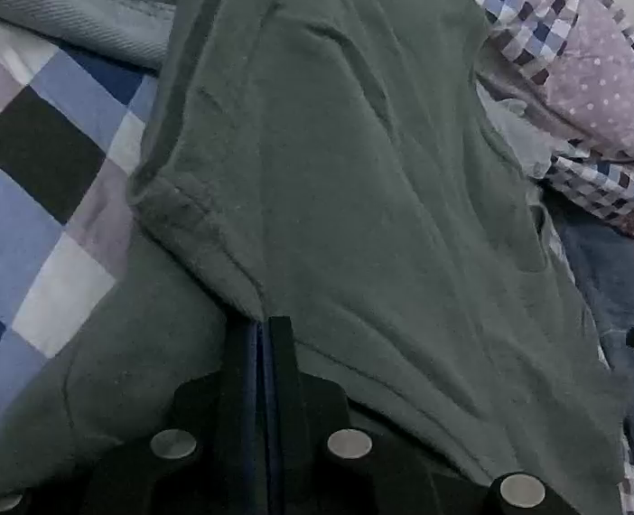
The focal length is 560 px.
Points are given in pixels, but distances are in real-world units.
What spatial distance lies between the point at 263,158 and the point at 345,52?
1.95 inches

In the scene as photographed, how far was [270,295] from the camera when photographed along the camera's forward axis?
127 millimetres

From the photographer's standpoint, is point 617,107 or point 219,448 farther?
point 617,107

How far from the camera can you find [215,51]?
129 mm

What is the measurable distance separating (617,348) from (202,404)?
85.2 centimetres

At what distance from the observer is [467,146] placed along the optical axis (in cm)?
27.3

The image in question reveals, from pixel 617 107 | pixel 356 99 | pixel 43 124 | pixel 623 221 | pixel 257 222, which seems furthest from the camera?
pixel 623 221

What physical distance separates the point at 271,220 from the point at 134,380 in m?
0.06

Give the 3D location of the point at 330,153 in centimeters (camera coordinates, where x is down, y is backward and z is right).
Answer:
(-2.7, -14.6, 0.4)

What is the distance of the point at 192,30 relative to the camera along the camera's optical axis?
12.8 centimetres

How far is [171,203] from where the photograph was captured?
11.2 cm

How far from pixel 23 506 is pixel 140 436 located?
1.03 inches

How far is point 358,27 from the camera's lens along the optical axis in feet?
0.57

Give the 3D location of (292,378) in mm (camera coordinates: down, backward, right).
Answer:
(22, -99, -4)

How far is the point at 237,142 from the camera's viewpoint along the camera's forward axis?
0.13m

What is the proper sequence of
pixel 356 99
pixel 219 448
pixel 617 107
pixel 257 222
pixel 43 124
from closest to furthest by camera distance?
pixel 219 448, pixel 43 124, pixel 257 222, pixel 356 99, pixel 617 107

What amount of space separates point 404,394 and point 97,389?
0.08 m

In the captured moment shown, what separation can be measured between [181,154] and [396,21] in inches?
5.37

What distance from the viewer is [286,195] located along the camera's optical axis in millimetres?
137

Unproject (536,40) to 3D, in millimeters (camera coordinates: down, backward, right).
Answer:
(-263, -626, 284)

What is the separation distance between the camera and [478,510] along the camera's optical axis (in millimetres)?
75

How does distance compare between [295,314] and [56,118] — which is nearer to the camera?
[56,118]

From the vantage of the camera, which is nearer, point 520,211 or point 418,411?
point 418,411
